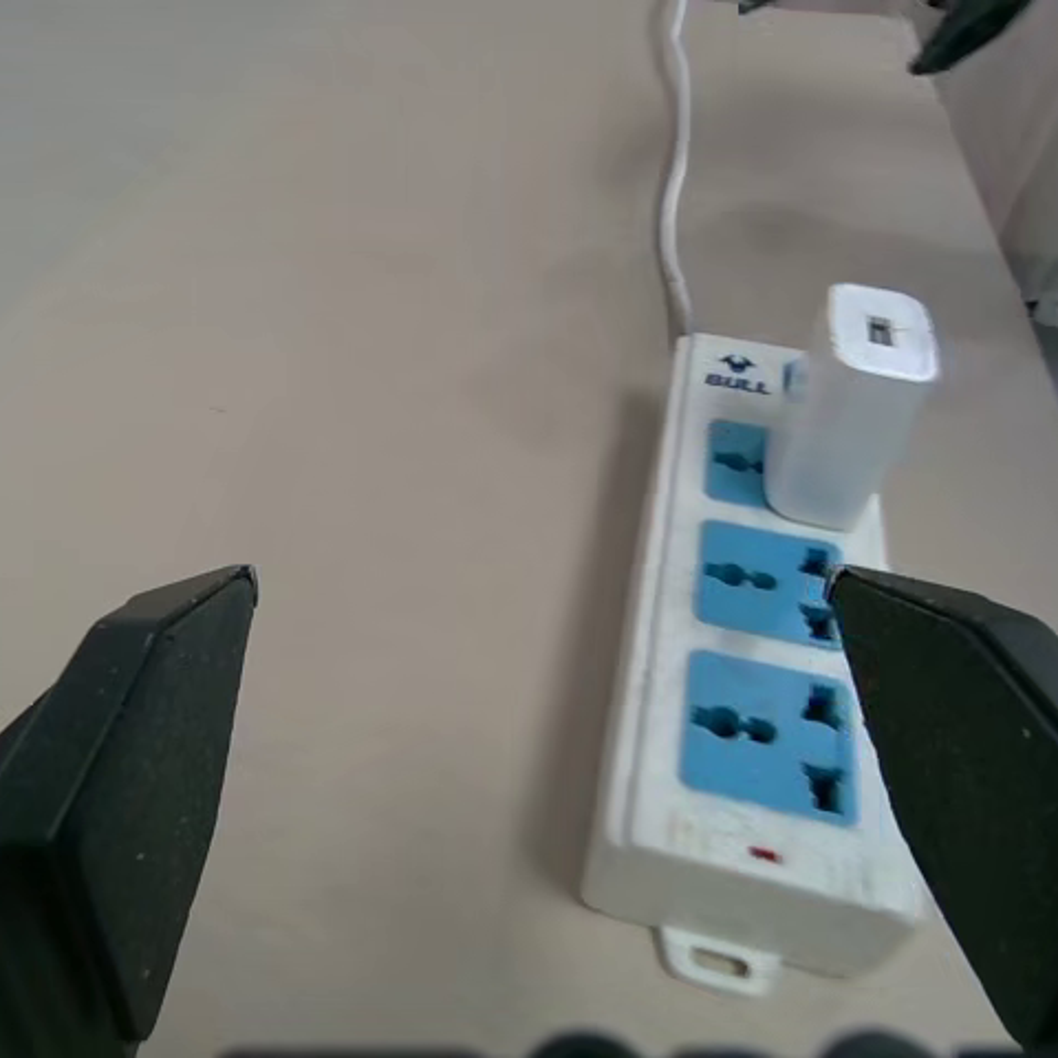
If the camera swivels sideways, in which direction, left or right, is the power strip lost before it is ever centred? left
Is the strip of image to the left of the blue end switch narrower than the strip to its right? no
